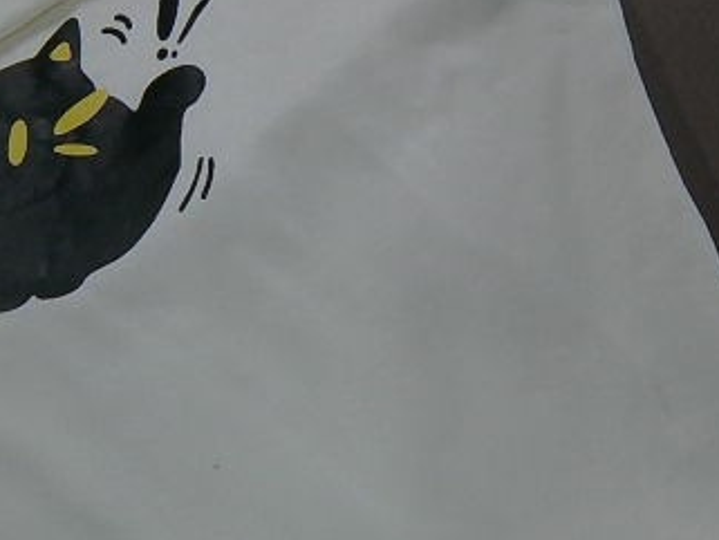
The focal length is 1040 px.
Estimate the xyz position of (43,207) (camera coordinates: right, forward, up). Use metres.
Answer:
(-0.122, 0.416, 0.025)

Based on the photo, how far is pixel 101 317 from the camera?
15.25 inches

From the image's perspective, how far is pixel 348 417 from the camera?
0.33 meters

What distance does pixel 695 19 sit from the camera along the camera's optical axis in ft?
0.99

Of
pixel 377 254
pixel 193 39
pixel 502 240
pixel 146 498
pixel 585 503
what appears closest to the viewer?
pixel 585 503

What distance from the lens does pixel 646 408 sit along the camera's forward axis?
0.926 feet

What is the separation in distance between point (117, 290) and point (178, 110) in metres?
0.07

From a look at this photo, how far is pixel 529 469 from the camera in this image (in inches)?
11.63

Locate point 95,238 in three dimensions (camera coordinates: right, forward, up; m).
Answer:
(-0.098, 0.398, 0.012)

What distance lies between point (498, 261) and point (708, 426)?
0.08 meters

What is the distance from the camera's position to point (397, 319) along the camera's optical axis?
0.33 metres

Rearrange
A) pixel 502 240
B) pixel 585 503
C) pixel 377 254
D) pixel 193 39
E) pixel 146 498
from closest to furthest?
pixel 585 503
pixel 502 240
pixel 377 254
pixel 146 498
pixel 193 39

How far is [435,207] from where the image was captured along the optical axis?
0.33m

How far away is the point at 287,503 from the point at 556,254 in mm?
115

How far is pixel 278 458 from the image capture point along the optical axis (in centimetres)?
33.7

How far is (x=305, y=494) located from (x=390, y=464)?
0.03m

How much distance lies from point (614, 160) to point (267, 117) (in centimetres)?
12.9

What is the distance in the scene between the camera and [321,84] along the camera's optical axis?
0.36 metres

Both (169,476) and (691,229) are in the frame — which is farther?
(169,476)

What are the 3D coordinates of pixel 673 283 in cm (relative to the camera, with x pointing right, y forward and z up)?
(8.8, 28.6, -0.4)

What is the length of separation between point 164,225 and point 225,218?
2.7 centimetres

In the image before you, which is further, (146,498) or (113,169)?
(113,169)
